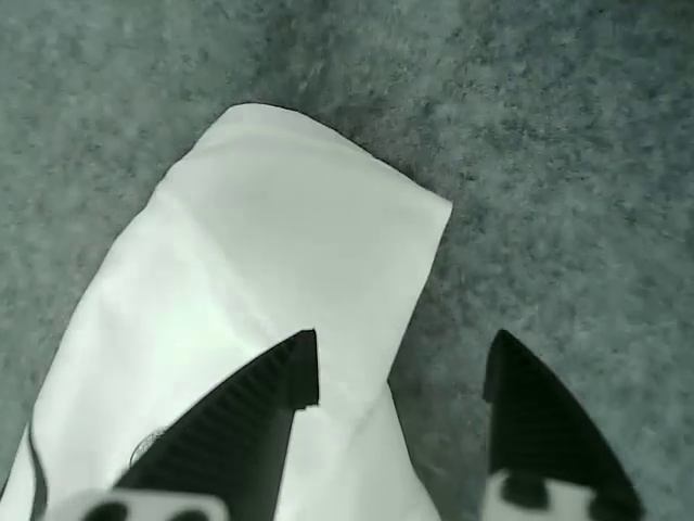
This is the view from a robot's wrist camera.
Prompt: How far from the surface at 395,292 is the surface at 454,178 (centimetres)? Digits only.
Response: 5.4

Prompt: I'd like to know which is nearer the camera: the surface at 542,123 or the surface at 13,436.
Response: surface at 542,123

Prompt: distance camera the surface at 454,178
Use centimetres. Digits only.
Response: 20.0

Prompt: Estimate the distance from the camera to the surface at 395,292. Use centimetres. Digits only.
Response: 18.8

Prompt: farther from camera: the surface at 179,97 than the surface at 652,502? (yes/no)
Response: Yes

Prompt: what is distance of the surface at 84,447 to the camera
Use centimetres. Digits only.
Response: 20.3

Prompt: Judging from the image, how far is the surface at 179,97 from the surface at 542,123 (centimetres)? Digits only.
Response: 15.7

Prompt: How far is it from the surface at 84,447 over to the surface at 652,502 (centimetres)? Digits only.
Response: 22.8

